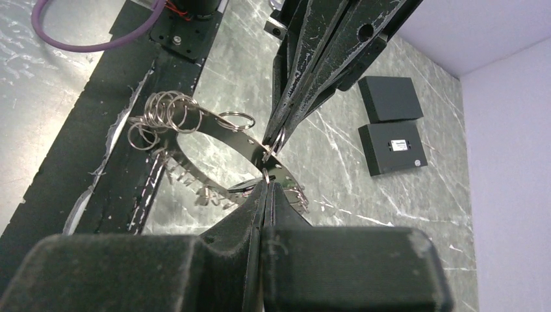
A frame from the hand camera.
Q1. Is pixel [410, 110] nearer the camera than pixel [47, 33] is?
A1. no

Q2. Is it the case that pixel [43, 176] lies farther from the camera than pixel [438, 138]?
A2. no

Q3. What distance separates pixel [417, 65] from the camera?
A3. 747 mm

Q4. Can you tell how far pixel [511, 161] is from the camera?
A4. 664 mm

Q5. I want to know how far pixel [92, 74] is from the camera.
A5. 347 mm

